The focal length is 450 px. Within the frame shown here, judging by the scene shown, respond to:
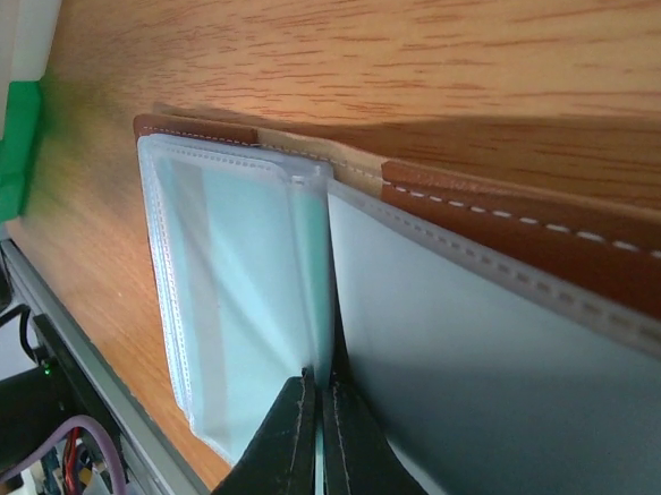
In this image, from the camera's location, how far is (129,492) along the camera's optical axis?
11.73 inches

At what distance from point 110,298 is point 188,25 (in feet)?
0.542

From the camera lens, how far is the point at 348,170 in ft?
0.260

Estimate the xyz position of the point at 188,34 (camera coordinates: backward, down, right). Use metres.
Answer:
(-0.109, -0.053, -0.035)

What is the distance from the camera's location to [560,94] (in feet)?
0.173

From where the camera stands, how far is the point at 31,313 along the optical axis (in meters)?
0.445

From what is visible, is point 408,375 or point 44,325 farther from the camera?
point 44,325

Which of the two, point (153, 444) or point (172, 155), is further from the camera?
point (153, 444)

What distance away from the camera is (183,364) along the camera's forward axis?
0.459 ft

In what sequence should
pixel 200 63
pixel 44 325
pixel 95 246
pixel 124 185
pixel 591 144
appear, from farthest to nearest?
pixel 44 325 → pixel 95 246 → pixel 124 185 → pixel 200 63 → pixel 591 144

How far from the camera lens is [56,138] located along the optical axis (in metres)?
0.228

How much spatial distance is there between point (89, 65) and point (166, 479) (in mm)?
208

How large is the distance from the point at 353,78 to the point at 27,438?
0.364 metres

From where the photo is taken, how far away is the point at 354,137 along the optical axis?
0.256 feet

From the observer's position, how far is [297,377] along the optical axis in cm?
8.9

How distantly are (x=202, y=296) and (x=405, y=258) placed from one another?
0.069 m

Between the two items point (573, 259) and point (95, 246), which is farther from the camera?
point (95, 246)

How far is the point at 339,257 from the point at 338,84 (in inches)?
1.20

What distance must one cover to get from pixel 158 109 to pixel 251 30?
5.4 cm

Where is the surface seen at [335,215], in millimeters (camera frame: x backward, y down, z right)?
(-80, -6, 1)

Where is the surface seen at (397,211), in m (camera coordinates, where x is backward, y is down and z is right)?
(-0.071, -0.006, 0.011)

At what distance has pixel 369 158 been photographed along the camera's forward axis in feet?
0.249

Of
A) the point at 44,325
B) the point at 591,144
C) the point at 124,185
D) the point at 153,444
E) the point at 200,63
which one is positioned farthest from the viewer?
the point at 44,325
